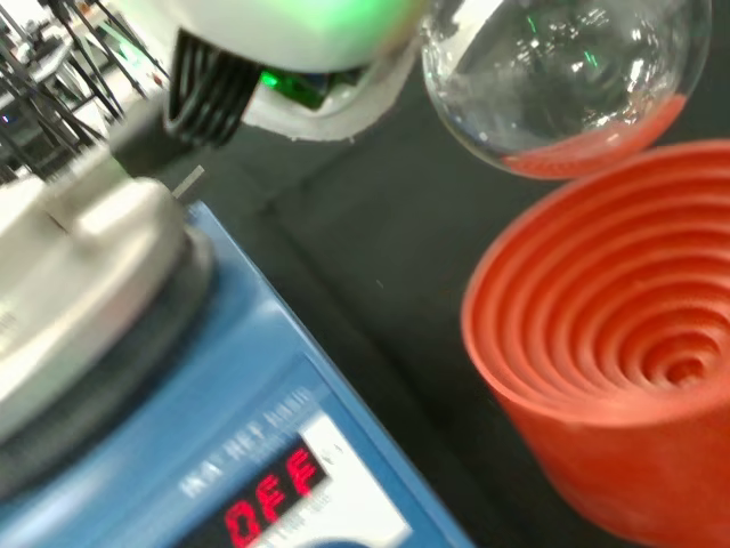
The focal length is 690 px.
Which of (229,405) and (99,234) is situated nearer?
(229,405)

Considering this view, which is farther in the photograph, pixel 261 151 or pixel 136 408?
pixel 261 151

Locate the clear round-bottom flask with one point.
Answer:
(558, 79)

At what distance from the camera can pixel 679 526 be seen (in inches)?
6.08

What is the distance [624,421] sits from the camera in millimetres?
138

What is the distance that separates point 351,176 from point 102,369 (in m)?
0.24

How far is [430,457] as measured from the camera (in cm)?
22.3

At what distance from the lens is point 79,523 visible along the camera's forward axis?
0.640 ft

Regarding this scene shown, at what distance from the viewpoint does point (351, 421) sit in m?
0.18

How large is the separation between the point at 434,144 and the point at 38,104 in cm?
272.7

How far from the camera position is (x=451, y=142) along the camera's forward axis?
39.1 cm

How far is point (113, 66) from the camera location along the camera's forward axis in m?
4.38

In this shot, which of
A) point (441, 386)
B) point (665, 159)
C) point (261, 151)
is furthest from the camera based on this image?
point (261, 151)

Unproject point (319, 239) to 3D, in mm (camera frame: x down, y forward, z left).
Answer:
(-20, 382, 27)

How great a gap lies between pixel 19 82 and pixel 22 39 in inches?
21.30

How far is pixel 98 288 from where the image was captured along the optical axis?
0.22m

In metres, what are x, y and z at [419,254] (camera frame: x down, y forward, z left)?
(-0.010, 0.319, -0.023)

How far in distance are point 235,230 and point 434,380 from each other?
0.24 meters
